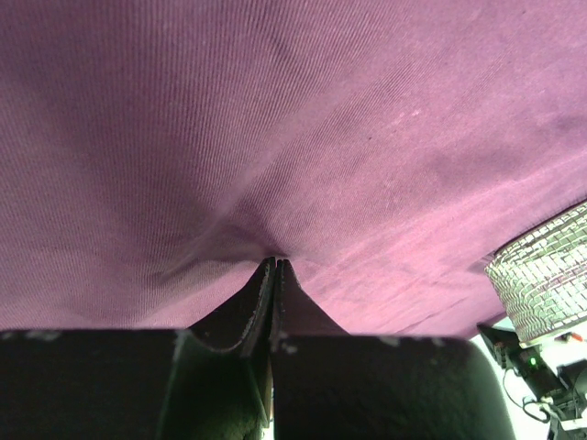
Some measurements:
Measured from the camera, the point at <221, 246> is 12.4 cm away.
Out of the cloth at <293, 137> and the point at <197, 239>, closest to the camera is the cloth at <293, 137>.
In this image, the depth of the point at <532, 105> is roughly 12.0 cm.
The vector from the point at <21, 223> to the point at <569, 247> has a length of 31.4 cm.
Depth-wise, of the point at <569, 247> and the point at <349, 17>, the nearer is the point at <349, 17>.
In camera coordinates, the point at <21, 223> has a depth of 8.2 cm.
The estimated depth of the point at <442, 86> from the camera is 9.5 cm.
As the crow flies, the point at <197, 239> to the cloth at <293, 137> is 4.6 cm.
